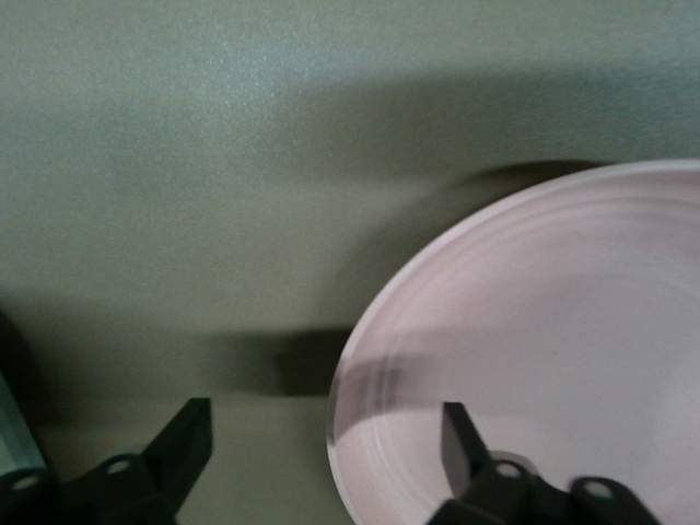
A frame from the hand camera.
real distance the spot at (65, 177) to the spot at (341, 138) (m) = 0.104
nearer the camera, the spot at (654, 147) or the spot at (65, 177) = spot at (654, 147)
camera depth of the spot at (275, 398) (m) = 0.182
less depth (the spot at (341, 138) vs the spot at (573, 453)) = spot at (341, 138)
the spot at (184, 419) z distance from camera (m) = 0.134
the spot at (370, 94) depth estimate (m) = 0.137
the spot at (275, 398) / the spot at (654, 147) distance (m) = 0.168
